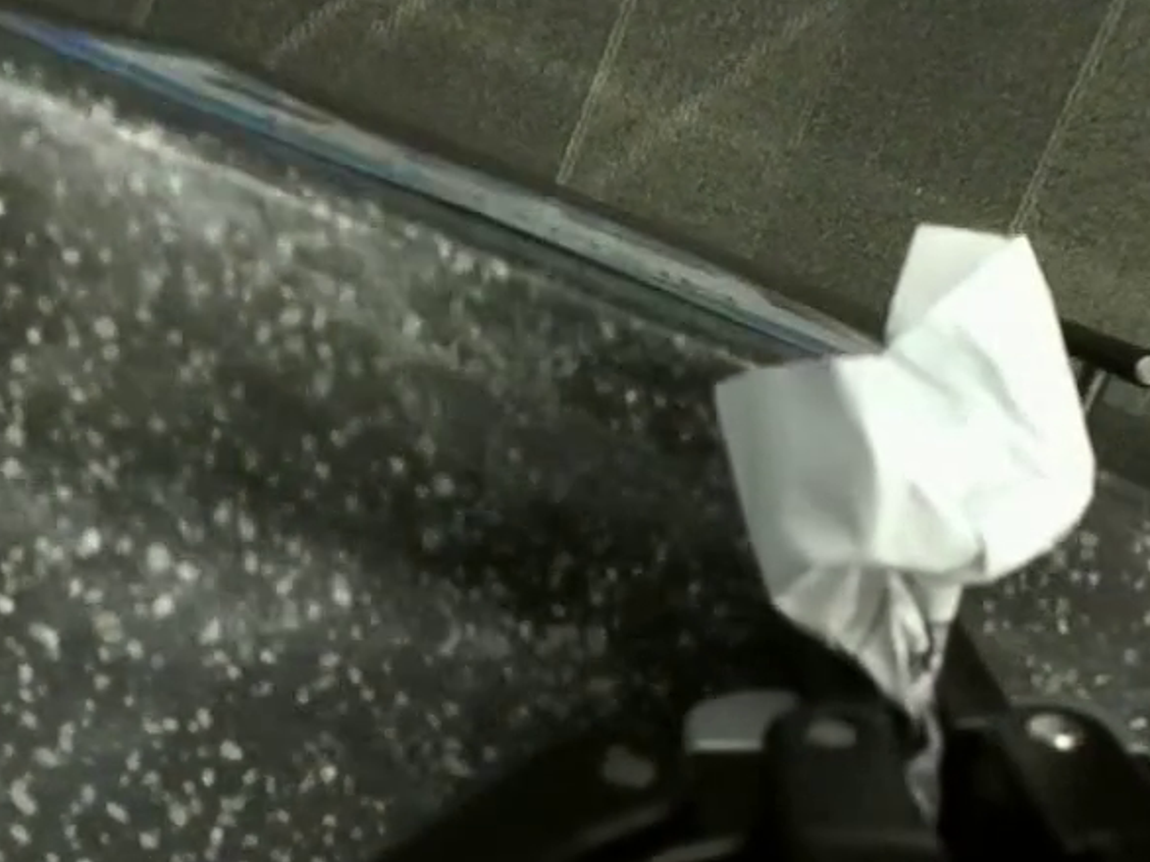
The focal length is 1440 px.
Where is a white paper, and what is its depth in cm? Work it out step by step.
Position in the image: (909, 450)
Endpoints: (776, 604), (1041, 276)
Size in the image = sqrt((1041 - 776)^2 + (604 - 276)^2) = 422 px
Real size ≈ 4.3 cm
Distance from the camera = focal length * real size / size in the image = 1440 * 4.3 / 422 = 14.7 cm
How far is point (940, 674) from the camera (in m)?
0.143
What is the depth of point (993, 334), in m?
0.144
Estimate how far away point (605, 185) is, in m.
1.029
